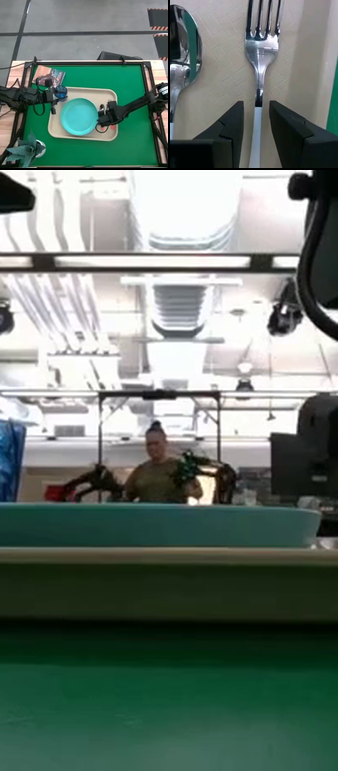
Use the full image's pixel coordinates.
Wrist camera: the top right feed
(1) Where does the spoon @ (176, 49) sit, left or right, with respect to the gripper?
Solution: left
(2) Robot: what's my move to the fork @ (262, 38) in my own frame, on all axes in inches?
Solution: 0.1 to the right, then 1.9 up, then 0.8 forward
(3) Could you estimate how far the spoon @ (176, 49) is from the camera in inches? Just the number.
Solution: 4.1
